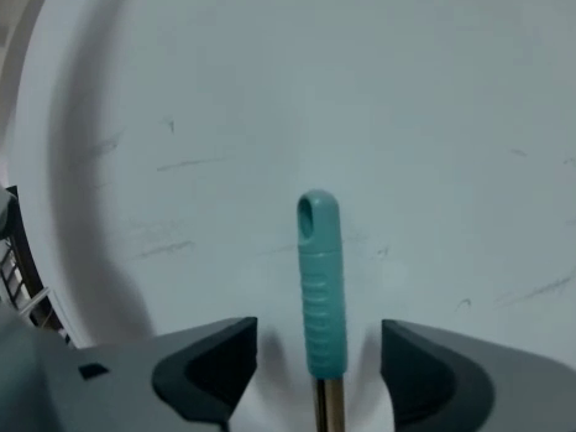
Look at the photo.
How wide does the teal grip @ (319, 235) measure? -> 2.0 cm
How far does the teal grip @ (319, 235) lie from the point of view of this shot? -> 8.8 cm
